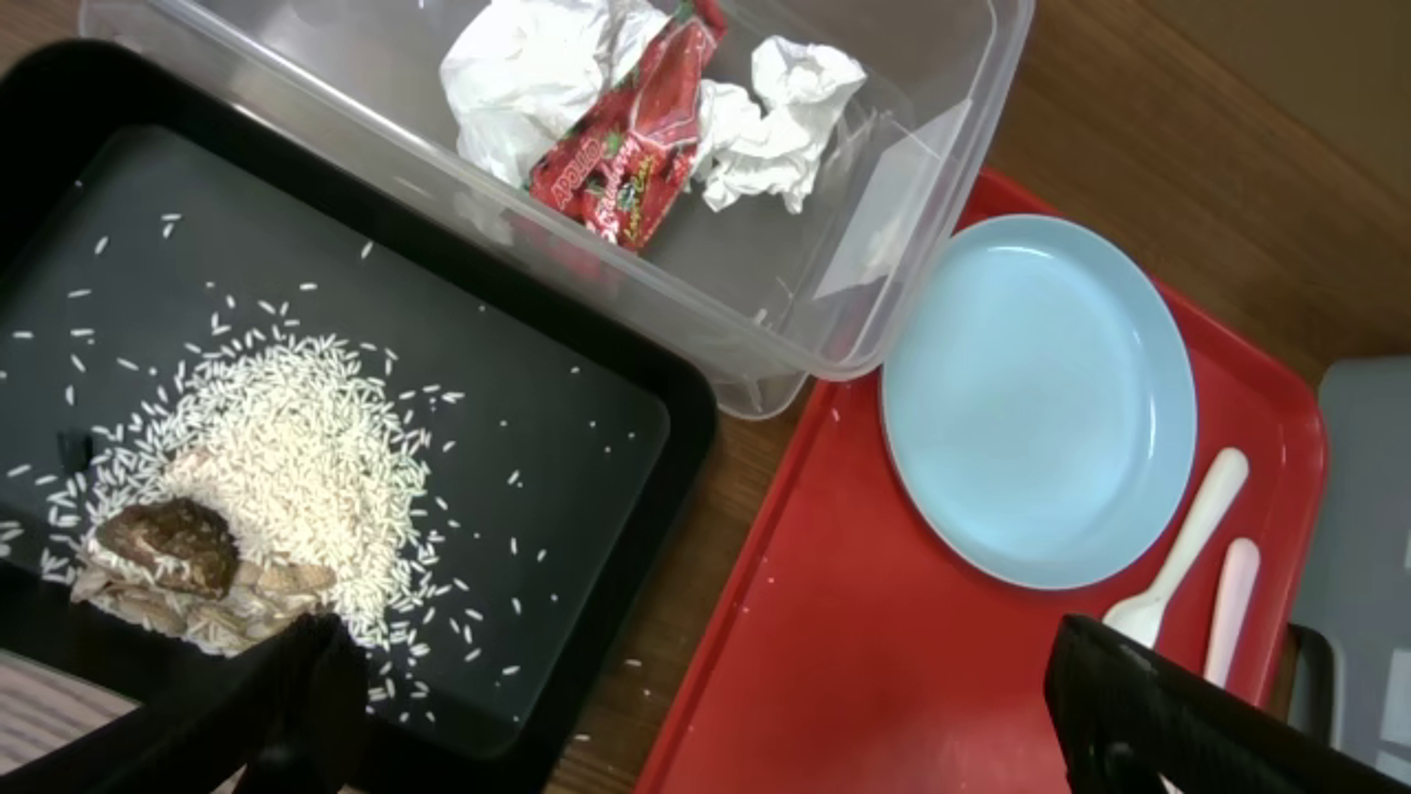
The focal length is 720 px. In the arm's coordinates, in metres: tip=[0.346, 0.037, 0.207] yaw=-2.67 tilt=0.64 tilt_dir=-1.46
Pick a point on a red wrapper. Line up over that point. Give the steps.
Red wrapper: at (609, 177)
Going straight down, the gripper lands at: (572, 542)
Gap right in the picture ≈ 0.007 m
Gap up in the picture ≈ 0.151 m
Picture right, in the arm's axes = (cos(yaw), sin(yaw)) = (cos(-2.67), sin(-2.67)) = (-0.891, -0.454)
Picture up, in the arm's axes = (-sin(yaw), cos(yaw)) = (0.454, -0.891)
Move = gap right * picture right + gap up * picture up = 0.007 * (-0.891, -0.454) + 0.151 * (0.454, -0.891) = (0.062, -0.138) m
Goal = tip + move = (0.346, 0.037) + (0.062, -0.138) = (0.408, -0.101) m
Length of the move = sqrt(0.062^2 + (-0.138)^2) = 0.151 m
Lined up before moving (within 0.02 m)? 0.151 >= 0.02, so no
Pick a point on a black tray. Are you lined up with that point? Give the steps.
Black tray: at (585, 411)
Going straight down, the gripper lands at: (572, 542)
Gap right in the picture ≈ 0.003 m
Gap up in the picture ≈ 0.056 m
Picture right, in the arm's axes = (cos(yaw), sin(yaw)) = (cos(-2.67), sin(-2.67)) = (-0.891, -0.454)
Picture up, in the arm's axes = (-sin(yaw), cos(yaw)) = (0.454, -0.891)
Move = gap right * picture right + gap up * picture up = 0.003 * (-0.891, -0.454) + 0.056 * (0.454, -0.891) = (0.023, -0.051) m
Goal = tip + move = (0.346, 0.037) + (0.023, -0.051) = (0.369, -0.014) m
Length of the move = sqrt(0.023^2 + (-0.051)^2) = 0.056 m
Lined up (within 0.02 m)? 0.056 >= 0.02, so no
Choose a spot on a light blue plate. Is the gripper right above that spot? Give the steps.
Light blue plate: at (1037, 373)
Going straight down, the gripper lands at: (572, 542)
Gap right in the picture ≈ 0.233 m
Gap up in the picture ≈ 0.085 m
Picture right, in the arm's axes = (cos(yaw), sin(yaw)) = (cos(-2.67), sin(-2.67)) = (-0.891, -0.454)
Picture up, in the arm's axes = (-sin(yaw), cos(yaw)) = (0.454, -0.891)
Move = gap right * picture right + gap up * picture up = 0.233 * (-0.891, -0.454) + 0.085 * (0.454, -0.891) = (-0.169, -0.182) m
Goal = tip + move = (0.346, 0.037) + (-0.169, -0.182) = (0.177, -0.145) m
Length of the move = sqrt((-0.169)^2 + (-0.182)^2) = 0.248 m
Lined up (within 0.02 m)? 0.248 >= 0.02, so no
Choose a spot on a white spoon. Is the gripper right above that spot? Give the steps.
White spoon: at (1134, 616)
Going straight down, the gripper lands at: (572, 542)
Gap right in the picture ≈ 0.281 m
Gap up in the picture ≈ -0.038 m
Picture right, in the arm's axes = (cos(yaw), sin(yaw)) = (cos(-2.67), sin(-2.67)) = (-0.891, -0.454)
Picture up, in the arm's axes = (-sin(yaw), cos(yaw)) = (0.454, -0.891)
Move = gap right * picture right + gap up * picture up = 0.281 * (-0.891, -0.454) + (-0.038) * (0.454, -0.891) = (-0.268, -0.094) m
Goal = tip + move = (0.346, 0.037) + (-0.268, -0.094) = (0.078, -0.057) m
Length of the move = sqrt((-0.268)^2 + (-0.094)^2) = 0.284 m
Lined up (within 0.02 m)? 0.284 >= 0.02, so no
